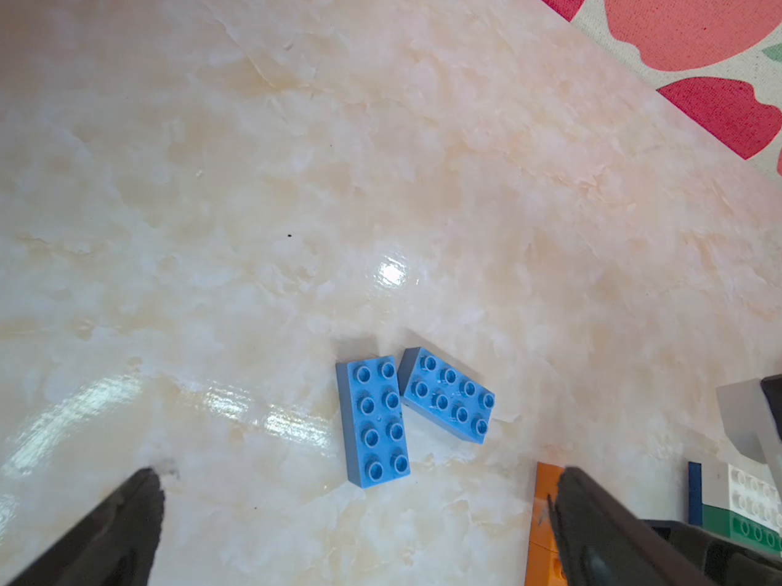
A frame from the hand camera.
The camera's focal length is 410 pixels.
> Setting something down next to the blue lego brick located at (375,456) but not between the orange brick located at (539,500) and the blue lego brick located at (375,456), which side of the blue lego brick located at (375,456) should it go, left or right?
left
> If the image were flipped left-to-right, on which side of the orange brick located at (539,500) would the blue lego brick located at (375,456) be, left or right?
right
